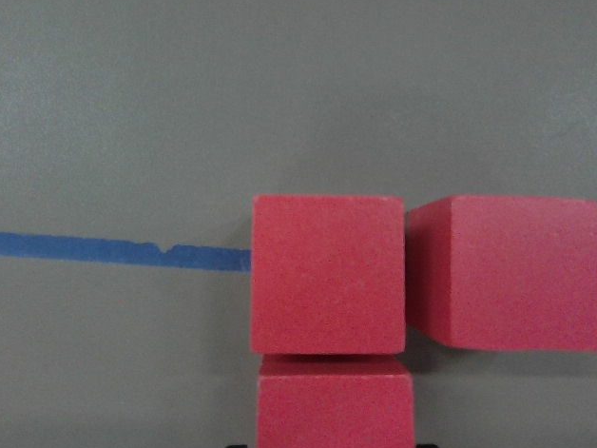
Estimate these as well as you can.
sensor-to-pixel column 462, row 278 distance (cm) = 14
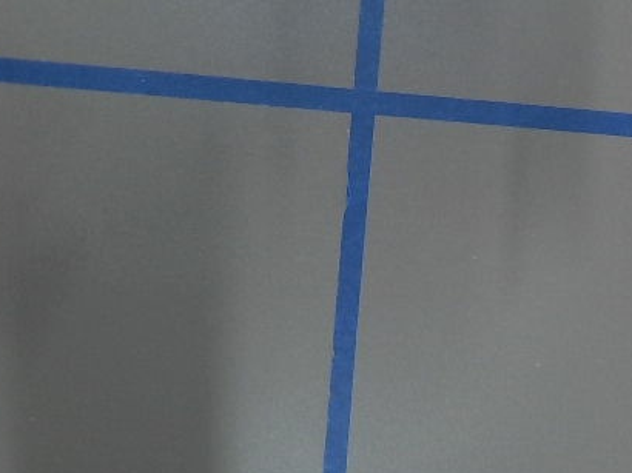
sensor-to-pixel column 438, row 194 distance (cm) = 31
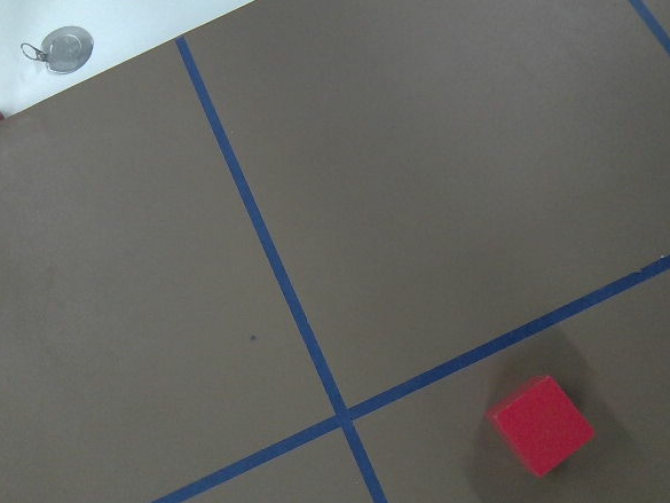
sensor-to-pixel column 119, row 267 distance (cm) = 49
